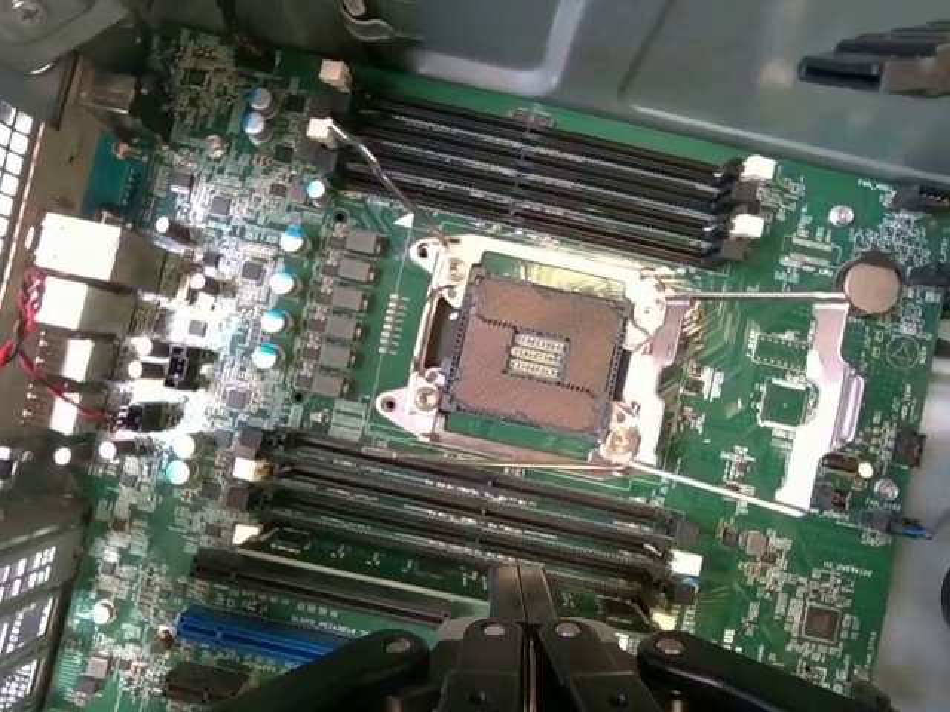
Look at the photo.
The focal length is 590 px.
Tell me if the CPU socket would slide into a 10 centimeters opening without touching the sides.
Answer:
Yes.
Depth of the CPU socket from the viewer in cm? Number only.
Answer:
21.0
